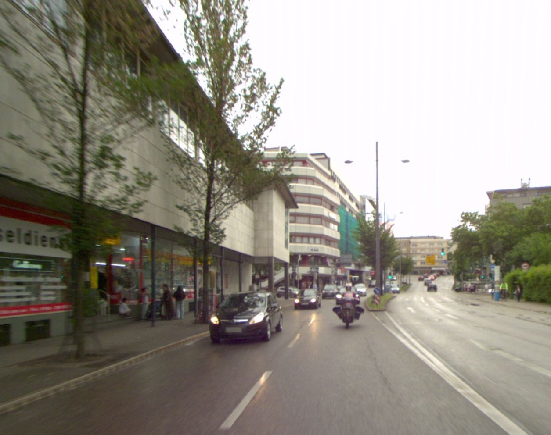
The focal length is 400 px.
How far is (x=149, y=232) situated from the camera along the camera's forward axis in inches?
678

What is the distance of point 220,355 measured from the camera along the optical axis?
9931 millimetres

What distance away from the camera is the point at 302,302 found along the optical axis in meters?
27.0

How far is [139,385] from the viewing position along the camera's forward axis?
7112mm

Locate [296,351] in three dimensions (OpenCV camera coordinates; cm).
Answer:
(59, 345, 996)

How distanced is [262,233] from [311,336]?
2008cm

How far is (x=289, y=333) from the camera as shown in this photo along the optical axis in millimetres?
14223

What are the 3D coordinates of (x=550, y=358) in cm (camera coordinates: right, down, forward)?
(676, 336, 847)

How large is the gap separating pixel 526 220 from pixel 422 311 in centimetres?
5121

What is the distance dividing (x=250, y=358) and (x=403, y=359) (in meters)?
3.61

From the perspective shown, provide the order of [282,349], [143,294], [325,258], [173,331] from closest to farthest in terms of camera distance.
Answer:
[282,349] → [173,331] → [143,294] → [325,258]

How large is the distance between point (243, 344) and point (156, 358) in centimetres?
252

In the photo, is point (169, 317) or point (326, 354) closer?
point (326, 354)

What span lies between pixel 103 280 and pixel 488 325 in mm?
16075

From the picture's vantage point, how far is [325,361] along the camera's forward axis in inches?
330

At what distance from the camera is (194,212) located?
19.5 meters

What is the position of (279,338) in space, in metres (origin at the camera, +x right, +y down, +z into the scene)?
(0.20, 3.93, 12.67)

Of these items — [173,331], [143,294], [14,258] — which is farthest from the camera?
[143,294]

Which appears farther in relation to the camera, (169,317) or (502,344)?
(169,317)

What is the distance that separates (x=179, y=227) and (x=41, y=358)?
8.52 meters

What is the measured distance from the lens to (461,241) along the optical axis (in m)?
67.8

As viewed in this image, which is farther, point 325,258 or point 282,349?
point 325,258

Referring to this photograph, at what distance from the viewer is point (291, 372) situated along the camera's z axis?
24.8ft
